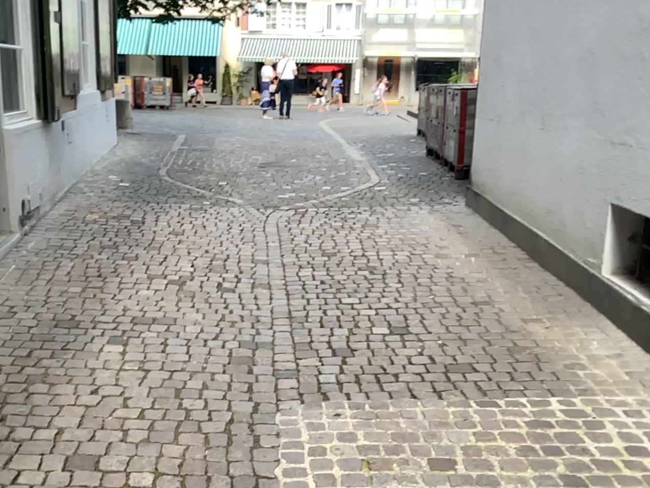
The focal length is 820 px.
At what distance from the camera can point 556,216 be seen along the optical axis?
16.7ft

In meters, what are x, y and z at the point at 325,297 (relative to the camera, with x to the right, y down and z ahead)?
(0.00, 0.30, 4.62)

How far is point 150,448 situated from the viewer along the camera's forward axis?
111 inches

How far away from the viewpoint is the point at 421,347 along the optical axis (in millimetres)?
3889

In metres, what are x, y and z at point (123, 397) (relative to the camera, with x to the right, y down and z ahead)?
(-0.80, 0.61, 3.21)

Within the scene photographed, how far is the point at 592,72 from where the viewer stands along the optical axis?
4651 mm

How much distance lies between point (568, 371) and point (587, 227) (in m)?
1.22

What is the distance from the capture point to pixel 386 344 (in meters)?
3.93

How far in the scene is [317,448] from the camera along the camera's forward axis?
2.89 metres

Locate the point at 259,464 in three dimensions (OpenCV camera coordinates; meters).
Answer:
(-0.22, 0.75, 2.77)

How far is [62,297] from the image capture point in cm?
437

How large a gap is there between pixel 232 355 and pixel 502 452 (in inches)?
53.2

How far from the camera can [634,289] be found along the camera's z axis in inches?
162

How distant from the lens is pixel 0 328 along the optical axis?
152 inches
